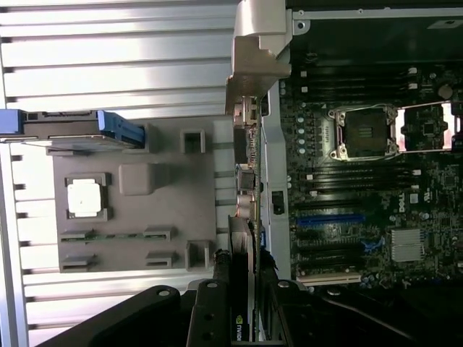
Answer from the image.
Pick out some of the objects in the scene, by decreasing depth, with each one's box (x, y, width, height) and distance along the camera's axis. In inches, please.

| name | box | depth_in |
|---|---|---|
| silver heatsink | [391, 228, 33, 34] | 15.4 |
| green computer motherboard | [280, 59, 183, 229] | 15.3 |

